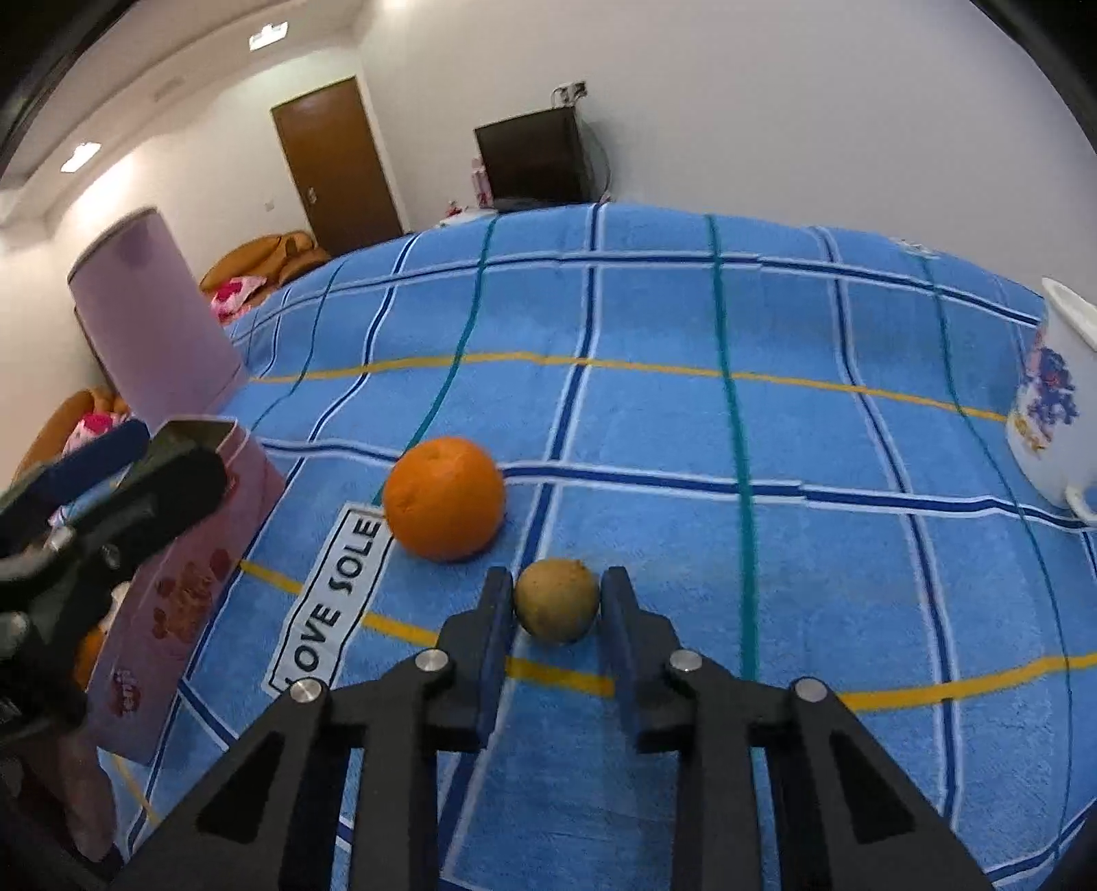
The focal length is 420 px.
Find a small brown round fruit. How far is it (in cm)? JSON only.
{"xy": [554, 592], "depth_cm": 11.3}
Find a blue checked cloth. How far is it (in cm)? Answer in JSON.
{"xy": [900, 580], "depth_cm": 10.9}
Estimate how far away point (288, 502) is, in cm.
19.6
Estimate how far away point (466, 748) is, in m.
0.065
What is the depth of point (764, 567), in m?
0.128
